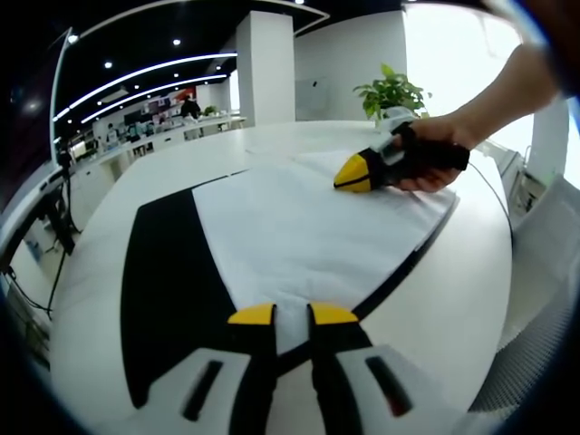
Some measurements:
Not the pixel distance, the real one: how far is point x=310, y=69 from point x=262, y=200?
Looks like 3834 millimeters.

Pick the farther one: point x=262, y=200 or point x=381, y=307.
It's point x=262, y=200.

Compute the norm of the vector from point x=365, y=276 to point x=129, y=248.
Looks like 266 millimeters.

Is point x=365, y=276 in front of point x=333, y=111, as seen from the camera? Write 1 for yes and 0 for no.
1

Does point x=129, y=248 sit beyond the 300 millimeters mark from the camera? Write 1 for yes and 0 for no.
0

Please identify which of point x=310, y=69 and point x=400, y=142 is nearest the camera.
Point x=400, y=142.

